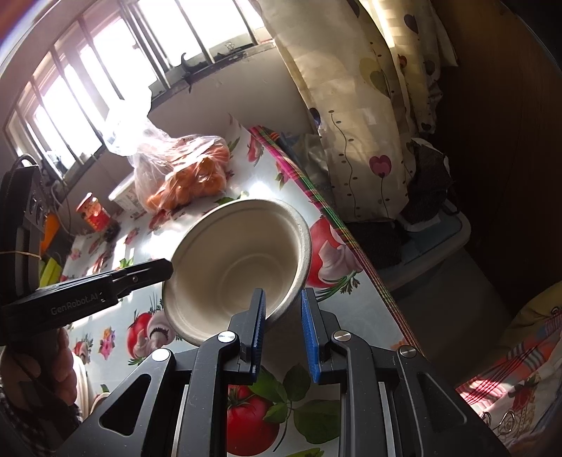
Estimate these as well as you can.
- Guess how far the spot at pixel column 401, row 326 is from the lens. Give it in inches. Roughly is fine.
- 5 inches
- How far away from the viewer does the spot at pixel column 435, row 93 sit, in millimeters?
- 440 millimeters
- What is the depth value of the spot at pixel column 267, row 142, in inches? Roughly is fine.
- 14 inches
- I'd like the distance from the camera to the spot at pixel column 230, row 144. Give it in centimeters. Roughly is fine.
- 48 centimeters
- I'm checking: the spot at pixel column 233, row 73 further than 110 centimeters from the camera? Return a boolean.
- false
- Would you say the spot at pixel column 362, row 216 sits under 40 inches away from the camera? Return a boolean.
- true
